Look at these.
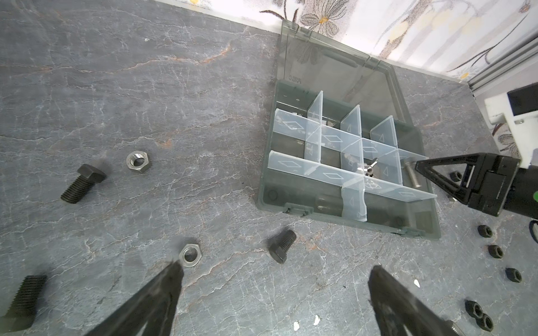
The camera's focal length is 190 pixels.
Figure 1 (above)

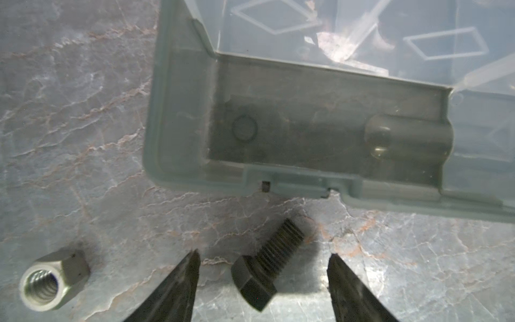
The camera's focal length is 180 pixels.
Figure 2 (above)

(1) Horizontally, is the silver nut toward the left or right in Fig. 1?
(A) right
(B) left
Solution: B
